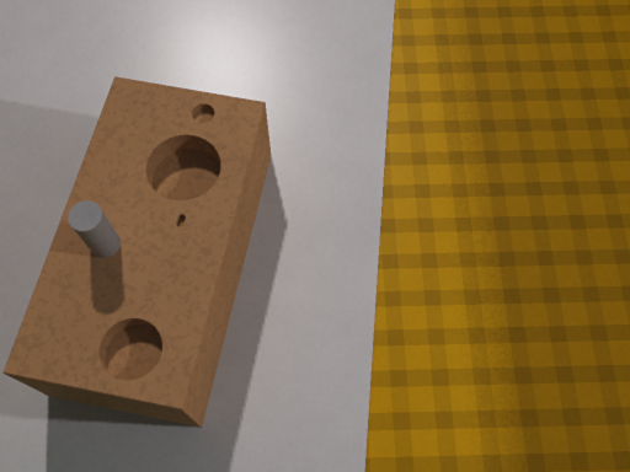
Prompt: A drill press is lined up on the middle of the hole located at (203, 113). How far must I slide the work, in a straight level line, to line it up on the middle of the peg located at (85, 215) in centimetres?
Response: 9.3

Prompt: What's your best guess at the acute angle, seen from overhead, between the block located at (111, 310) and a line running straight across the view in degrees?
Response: 79

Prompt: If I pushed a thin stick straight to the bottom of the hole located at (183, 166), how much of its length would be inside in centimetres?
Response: 1.6

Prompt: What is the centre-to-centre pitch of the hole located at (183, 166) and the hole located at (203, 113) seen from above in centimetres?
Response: 3.6

